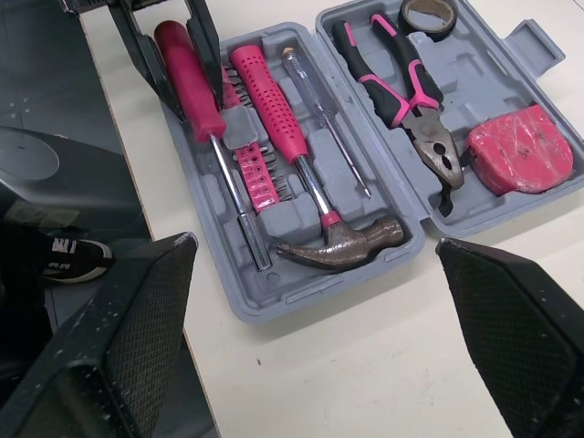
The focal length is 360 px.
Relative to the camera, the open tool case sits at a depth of 0.197 m.
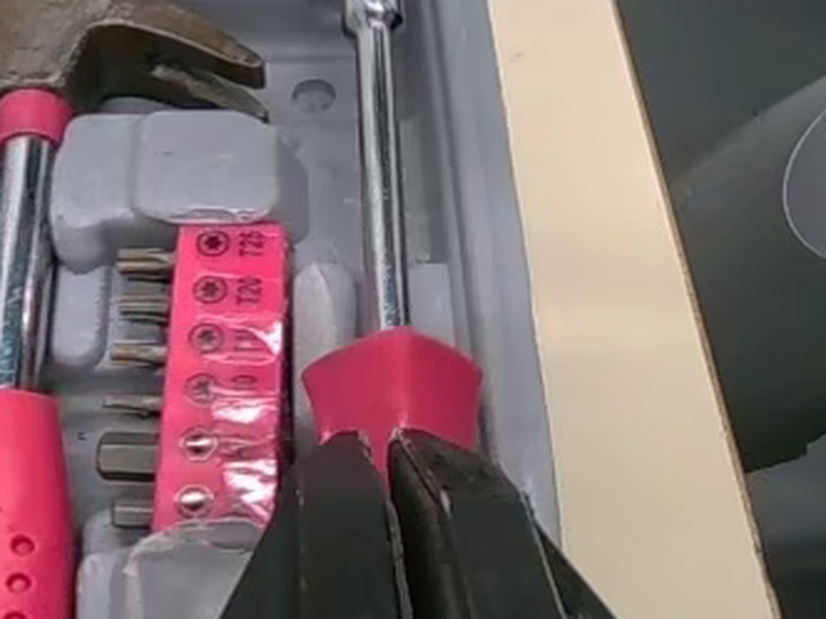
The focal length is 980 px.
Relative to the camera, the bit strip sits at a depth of 0.132 m.
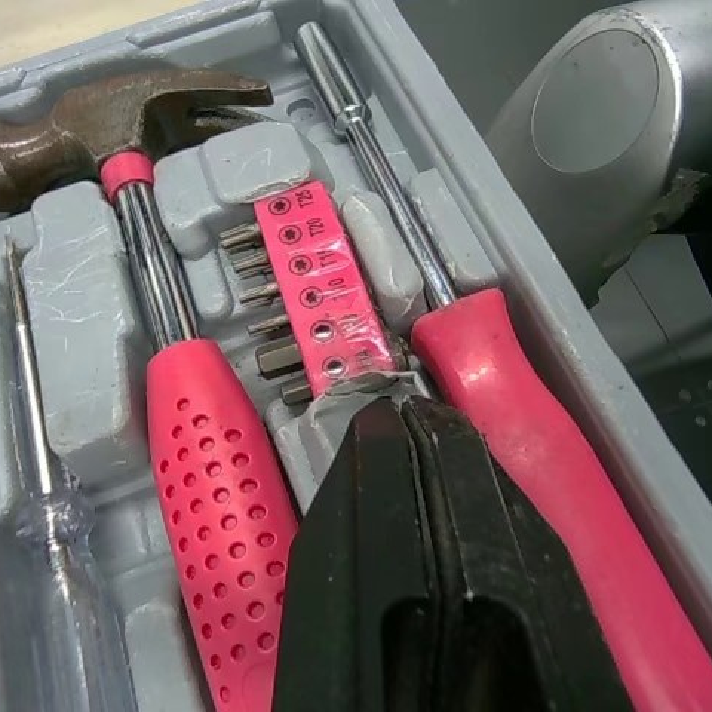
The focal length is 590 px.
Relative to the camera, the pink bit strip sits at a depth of 0.105 m.
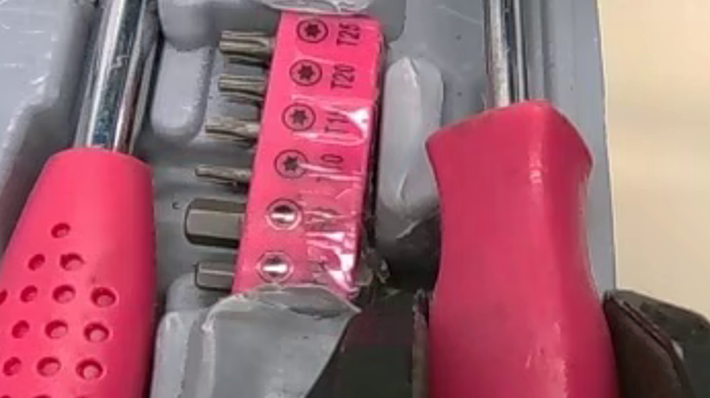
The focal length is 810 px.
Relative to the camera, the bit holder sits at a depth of 0.115 m.
